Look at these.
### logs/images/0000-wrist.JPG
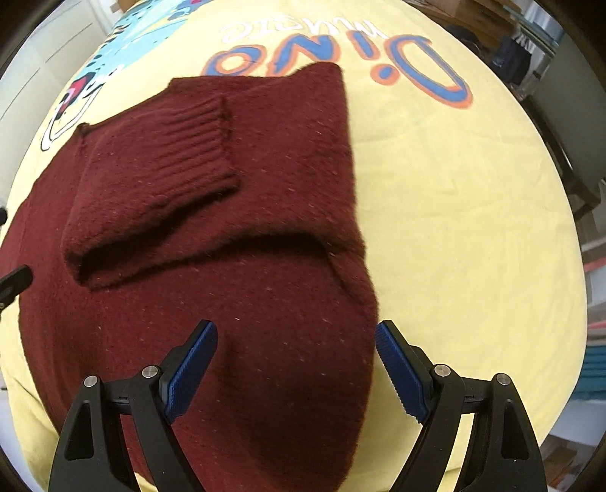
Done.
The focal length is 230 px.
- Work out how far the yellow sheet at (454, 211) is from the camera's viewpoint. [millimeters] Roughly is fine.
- 160 mm.
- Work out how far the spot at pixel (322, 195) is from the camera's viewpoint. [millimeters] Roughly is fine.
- 142 mm.
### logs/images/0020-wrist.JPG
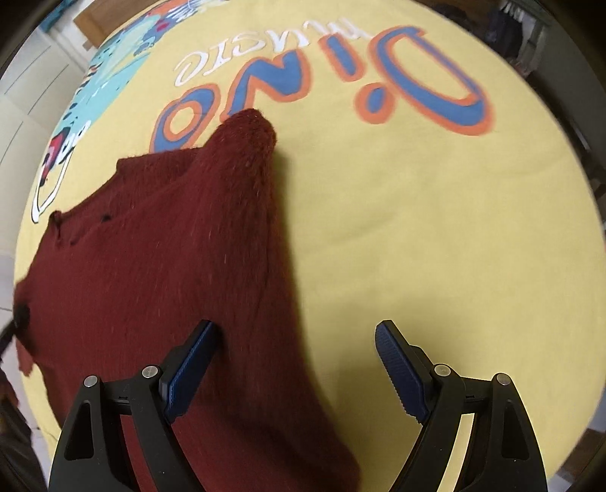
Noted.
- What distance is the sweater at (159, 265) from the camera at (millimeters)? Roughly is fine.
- 137 mm.
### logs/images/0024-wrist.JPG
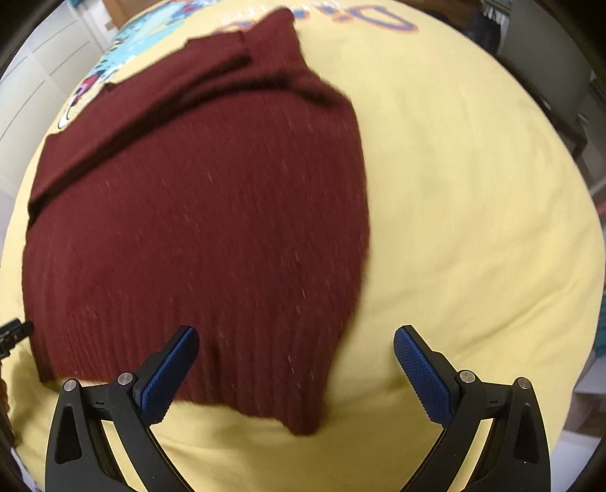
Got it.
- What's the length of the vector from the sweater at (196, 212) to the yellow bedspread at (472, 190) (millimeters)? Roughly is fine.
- 189 mm.
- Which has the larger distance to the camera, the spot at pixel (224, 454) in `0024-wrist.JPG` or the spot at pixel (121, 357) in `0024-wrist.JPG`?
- The spot at pixel (121, 357) in `0024-wrist.JPG`.
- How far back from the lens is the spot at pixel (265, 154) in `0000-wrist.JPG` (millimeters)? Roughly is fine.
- 150 mm.
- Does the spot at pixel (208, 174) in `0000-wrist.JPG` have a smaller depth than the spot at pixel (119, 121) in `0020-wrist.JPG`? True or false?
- True.
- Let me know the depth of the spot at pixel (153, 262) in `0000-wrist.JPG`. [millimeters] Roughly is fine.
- 151 mm.
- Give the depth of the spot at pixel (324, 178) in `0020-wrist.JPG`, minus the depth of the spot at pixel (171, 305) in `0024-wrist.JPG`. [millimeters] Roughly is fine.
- 20 mm.
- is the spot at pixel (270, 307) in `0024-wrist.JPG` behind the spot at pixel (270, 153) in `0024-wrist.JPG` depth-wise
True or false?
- False.
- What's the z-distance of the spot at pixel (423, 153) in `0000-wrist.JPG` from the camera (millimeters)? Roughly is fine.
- 171 mm.
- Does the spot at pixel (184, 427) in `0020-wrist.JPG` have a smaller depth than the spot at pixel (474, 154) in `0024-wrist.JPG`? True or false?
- True.
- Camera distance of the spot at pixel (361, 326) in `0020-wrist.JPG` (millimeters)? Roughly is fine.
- 128 mm.
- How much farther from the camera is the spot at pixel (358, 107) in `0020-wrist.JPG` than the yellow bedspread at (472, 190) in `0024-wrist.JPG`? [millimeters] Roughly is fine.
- 24 mm.
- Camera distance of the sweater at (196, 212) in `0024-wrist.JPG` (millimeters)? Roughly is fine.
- 134 mm.
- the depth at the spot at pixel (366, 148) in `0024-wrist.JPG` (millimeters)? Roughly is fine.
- 144 mm.
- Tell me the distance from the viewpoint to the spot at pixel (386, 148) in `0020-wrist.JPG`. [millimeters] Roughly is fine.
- 142 mm.
